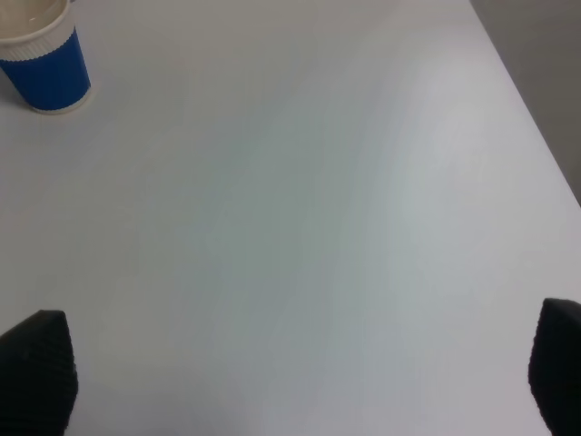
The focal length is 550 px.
Relative to the camera, the surface at (34, 81) sits at a depth of 44 cm.
Looking through the camera, the surface at (79, 193) is about 42 cm away.
As the crow flies, the surface at (216, 254) to the blue cup at (40, 64) is 21 cm.
Of the blue cup at (40, 64) and the surface at (156, 30), the one farther from the camera is the surface at (156, 30).
Seen from the camera, the surface at (457, 226) lies at a depth of 39 cm.
The distance from the camera to the surface at (216, 254) comes out to 38 cm.
In camera coordinates, the surface at (470, 370) has a depth of 33 cm.
The straight-line distance between the surface at (34, 81) and the surface at (470, 370) is 39 cm.
